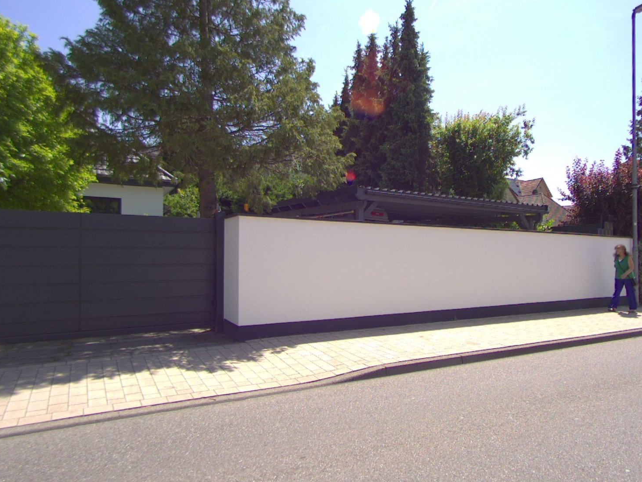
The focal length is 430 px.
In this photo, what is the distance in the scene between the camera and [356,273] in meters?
7.59

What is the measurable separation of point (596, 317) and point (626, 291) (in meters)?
2.38

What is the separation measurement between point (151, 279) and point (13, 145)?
817 cm

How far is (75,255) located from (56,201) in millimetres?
8785

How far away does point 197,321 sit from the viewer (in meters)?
7.06

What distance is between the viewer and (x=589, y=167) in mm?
13741

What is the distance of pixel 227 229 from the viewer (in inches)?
272

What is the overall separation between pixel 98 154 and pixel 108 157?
0.15m

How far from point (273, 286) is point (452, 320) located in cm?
373

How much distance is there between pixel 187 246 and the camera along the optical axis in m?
7.05

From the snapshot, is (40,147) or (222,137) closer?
(222,137)

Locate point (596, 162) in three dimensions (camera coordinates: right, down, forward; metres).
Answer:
(8.48, -2.31, 13.04)

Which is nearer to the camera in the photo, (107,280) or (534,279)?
(107,280)

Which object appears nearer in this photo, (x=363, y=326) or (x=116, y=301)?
(x=116, y=301)

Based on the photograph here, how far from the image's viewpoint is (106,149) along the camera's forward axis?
7250 millimetres

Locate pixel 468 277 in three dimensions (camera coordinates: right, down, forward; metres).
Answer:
(3.12, 0.73, 8.98)

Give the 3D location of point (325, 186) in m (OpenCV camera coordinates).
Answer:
(0.10, -1.02, 8.45)

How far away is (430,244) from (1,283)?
22.9 feet

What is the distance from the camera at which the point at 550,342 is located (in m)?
7.05

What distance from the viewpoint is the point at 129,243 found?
6.63 meters

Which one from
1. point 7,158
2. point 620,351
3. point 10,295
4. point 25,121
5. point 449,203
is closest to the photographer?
point 10,295

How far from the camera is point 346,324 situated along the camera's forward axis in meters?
7.46

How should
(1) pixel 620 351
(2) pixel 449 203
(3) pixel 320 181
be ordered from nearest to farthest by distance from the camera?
(1) pixel 620 351 < (3) pixel 320 181 < (2) pixel 449 203
